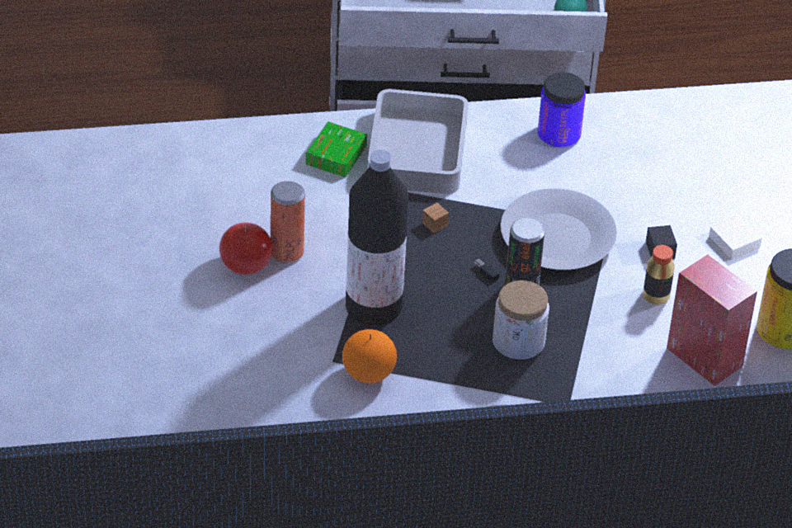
I'd like the distance from the camera to the can at (x=525, y=251).
[A] 2.3 meters [B] 6.7 meters [C] 3.9 meters
[C] 3.9 meters
Can you tell how far the surface at (x=732, y=308) is from the camera?
[A] 2.5 meters [B] 5.8 meters [C] 8.8 meters [D] 3.8 meters
[D] 3.8 meters
Please report the distance between the lens and the bottle at (x=376, y=243).
[A] 3.8 meters [B] 7.1 meters [C] 13.3 meters
[A] 3.8 meters
i need the depth for the surface at (x=738, y=352)
[A] 24.0 meters [B] 7.1 meters [C] 3.9 meters [D] 13.1 meters
[C] 3.9 meters
